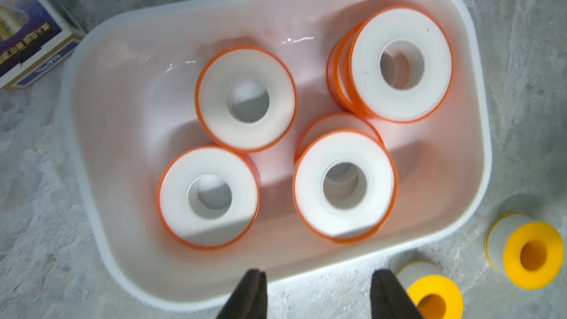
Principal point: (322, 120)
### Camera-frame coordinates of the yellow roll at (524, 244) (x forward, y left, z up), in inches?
(9.2, -7.0, -3.7)

